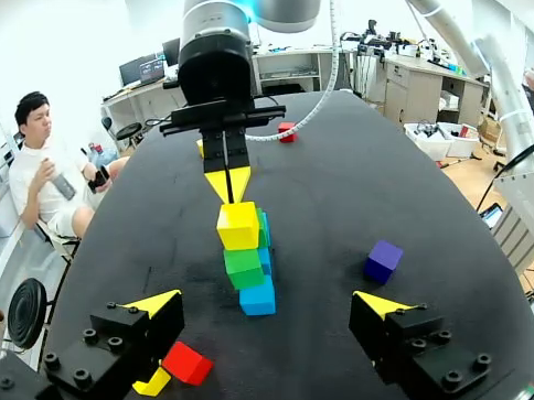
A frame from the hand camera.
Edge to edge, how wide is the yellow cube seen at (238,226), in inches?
Approx. 1.3 inches.
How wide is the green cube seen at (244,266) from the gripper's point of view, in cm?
Approx. 3.0 centimetres.
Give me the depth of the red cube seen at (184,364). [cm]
Approx. 16.1 centimetres.
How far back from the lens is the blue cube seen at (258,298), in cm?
Approx. 20.2 centimetres.
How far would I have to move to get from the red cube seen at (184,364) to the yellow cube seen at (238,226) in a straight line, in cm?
Approx. 13.3 centimetres.
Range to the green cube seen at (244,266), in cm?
Approx. 19.4 centimetres.
